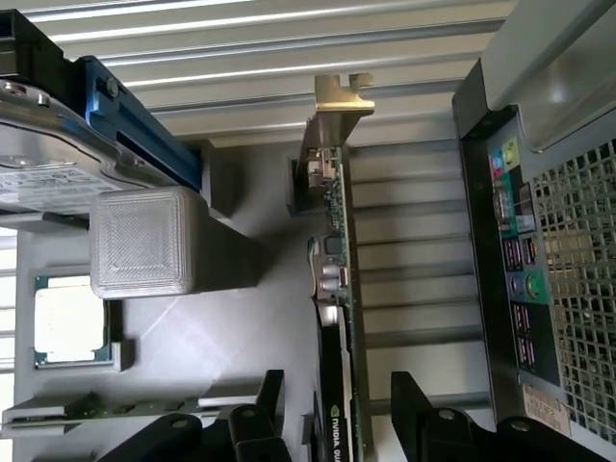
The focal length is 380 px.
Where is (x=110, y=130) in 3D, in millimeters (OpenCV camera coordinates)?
(-65, -35, 124)

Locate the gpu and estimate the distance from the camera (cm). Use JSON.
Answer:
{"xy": [339, 279], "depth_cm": 16.0}

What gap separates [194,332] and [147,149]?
125 millimetres

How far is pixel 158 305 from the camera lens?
9.23 inches

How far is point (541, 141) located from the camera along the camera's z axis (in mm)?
174

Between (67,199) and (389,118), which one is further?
(389,118)

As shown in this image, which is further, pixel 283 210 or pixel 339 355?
pixel 283 210

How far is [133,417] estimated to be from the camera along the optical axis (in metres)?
0.207

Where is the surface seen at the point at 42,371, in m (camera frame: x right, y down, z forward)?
(-0.161, 0.083, 0.228)

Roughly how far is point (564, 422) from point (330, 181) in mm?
154

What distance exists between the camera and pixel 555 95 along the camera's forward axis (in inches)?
6.92

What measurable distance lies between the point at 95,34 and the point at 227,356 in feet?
0.805

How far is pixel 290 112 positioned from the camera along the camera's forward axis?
9.99 inches

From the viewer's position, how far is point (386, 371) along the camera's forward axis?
0.230 meters

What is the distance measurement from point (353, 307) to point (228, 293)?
10.3cm

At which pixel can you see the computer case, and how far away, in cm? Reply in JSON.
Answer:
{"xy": [500, 126], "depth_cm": 20.6}

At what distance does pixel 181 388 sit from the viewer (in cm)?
22.8

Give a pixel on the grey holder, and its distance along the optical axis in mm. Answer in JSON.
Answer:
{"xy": [222, 337], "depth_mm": 232}

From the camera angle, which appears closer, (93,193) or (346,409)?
(346,409)

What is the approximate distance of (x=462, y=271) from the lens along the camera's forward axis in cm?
23.3
